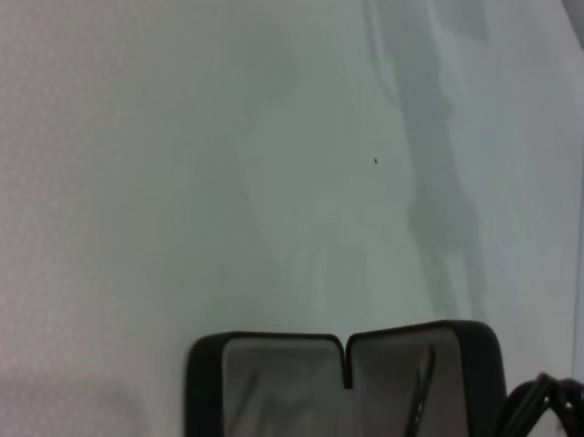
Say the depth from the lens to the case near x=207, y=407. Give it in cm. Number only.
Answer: 18.8
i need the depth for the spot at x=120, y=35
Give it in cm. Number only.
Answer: 19.7
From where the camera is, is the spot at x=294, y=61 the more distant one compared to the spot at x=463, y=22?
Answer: no
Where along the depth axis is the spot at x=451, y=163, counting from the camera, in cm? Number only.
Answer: 37.1
